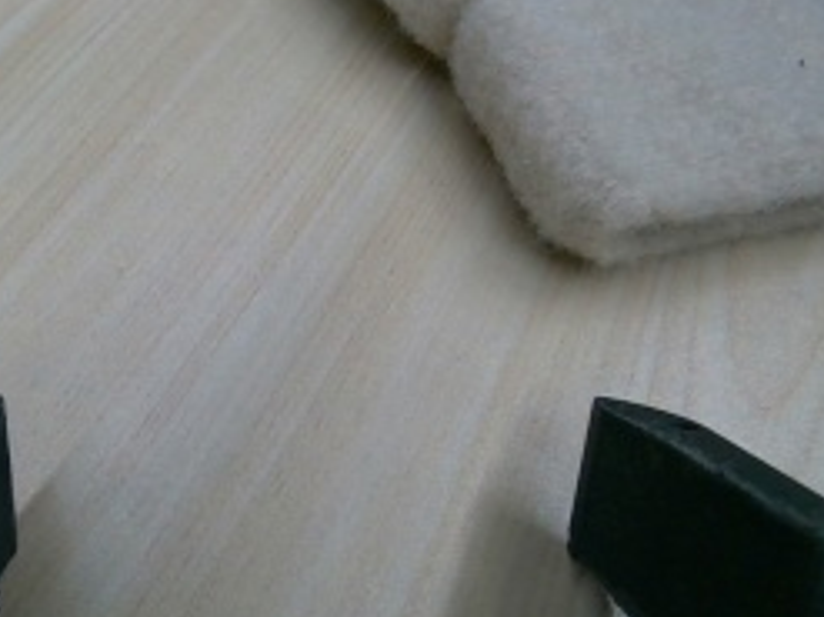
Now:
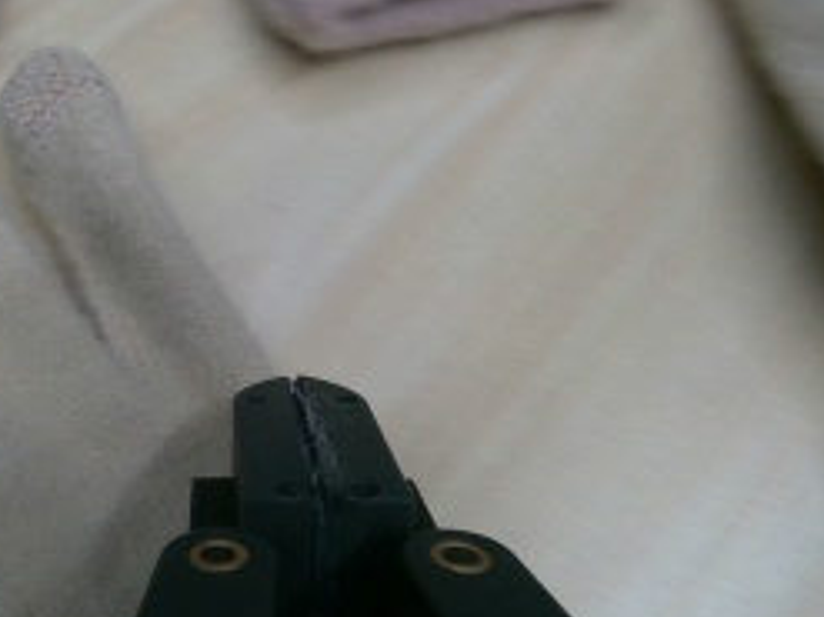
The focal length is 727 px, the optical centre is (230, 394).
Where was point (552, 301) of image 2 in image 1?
[149, 87]
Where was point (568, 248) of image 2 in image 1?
[161, 50]
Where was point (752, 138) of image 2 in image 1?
out of view
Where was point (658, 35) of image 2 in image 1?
out of view
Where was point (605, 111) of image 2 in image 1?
out of view
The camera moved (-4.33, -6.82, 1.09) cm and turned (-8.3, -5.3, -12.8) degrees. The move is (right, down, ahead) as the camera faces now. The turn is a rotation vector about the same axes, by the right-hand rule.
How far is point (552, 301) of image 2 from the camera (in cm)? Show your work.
In image 1: (149, 87)
Lens distortion: small
Without the rotation = (149, 87) rotated by (8.3, 5.3, 12.8) degrees = (300, -48)
Parallax in y = -48 - 301 = -349 px
Pixels from centre = -48 - 394 = -442 px
Depth = (focal length × move down - pixels from centre × move ahead) / parallax = (727 × (-6.82) - (-442) × 1.09) / (-349) = (-4958.14 - (-481.78)) / (-349) = -4476.36 / (-349) = 12.8 cm
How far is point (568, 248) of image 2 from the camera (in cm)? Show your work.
In image 1: (161, 50)
Lens distortion: small
Without the rotation = (161, 50) rotated by (8.3, 5.3, 12.8) degrees = (322, -89)
Parallax in y = -89 - 248 = -337 px
Pixels from centre = -89 - 394 = -483 px
Depth = (focal length × move down - pixels from centre × move ahead) / parallax = (727 × (-6.82) - (-483) × 1.09) / (-337) = (-4958.14 - (-526.47)) / (-337) = -4431.67 / (-337) = 13.2 cm
